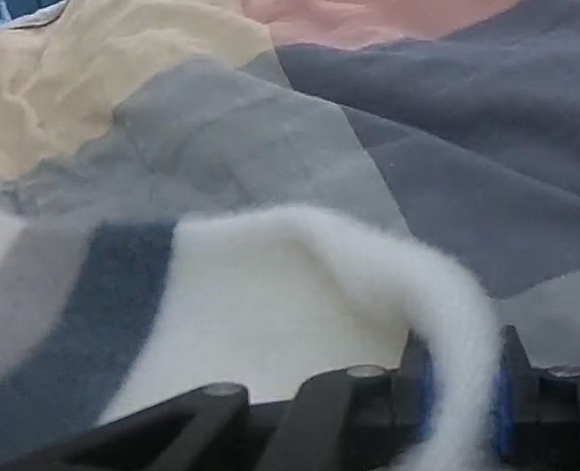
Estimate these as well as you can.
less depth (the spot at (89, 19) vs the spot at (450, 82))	The spot at (450, 82).
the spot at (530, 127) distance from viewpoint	8.5 inches.
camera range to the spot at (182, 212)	9.8 inches.
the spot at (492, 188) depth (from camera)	8.0 inches.
